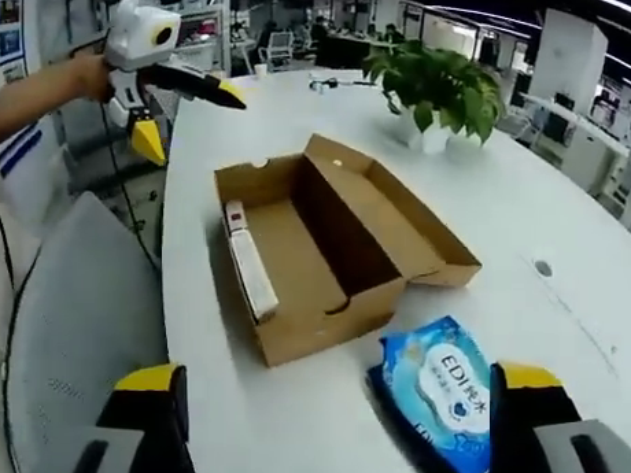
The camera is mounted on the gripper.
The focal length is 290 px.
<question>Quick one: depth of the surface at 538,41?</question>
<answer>About 320.7 cm.</answer>
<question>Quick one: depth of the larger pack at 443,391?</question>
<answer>About 22.7 cm.</answer>
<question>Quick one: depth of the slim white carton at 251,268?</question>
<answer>About 31.5 cm.</answer>
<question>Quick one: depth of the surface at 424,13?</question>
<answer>About 455.1 cm.</answer>
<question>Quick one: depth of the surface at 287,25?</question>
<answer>About 498.4 cm.</answer>
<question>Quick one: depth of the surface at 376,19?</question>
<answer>About 496.0 cm.</answer>
